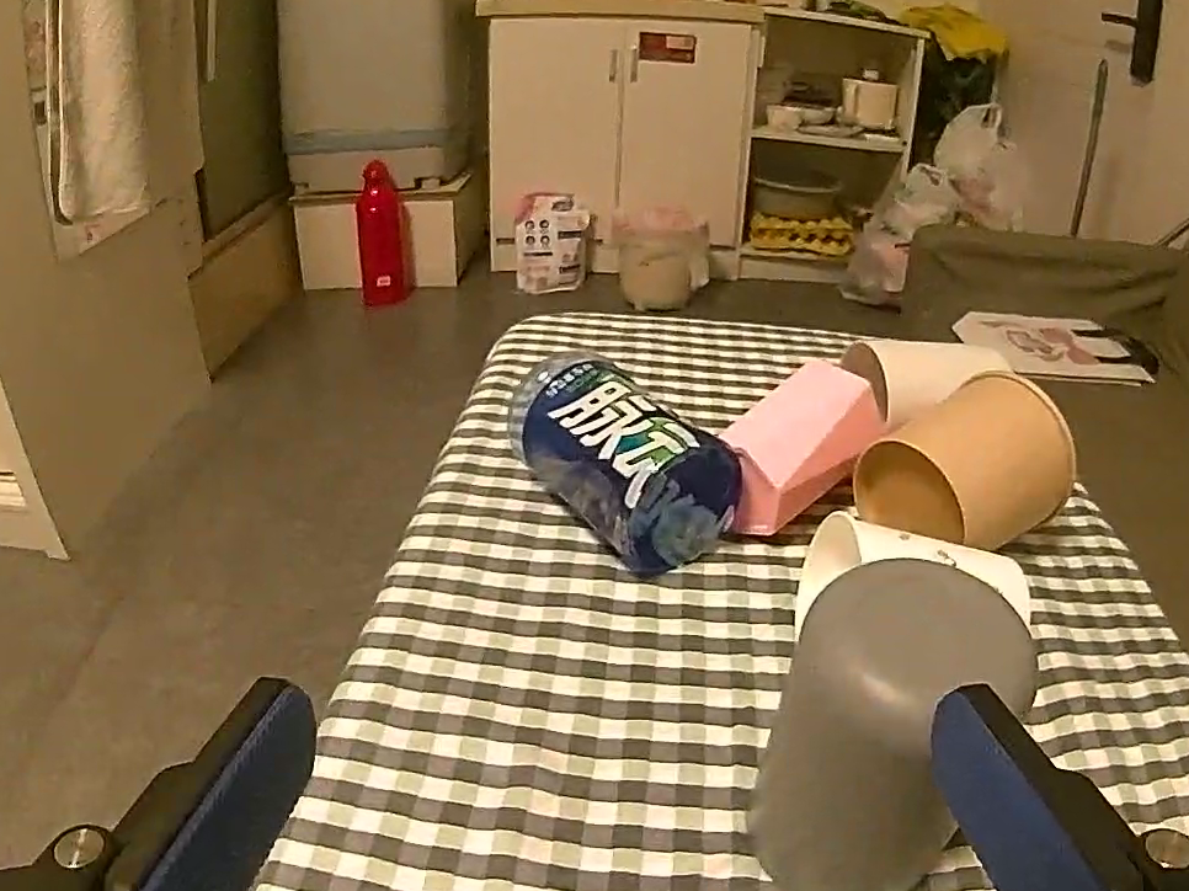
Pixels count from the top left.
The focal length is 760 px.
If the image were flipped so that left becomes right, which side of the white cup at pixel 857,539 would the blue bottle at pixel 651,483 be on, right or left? right
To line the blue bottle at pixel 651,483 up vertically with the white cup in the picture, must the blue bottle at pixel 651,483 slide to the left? no
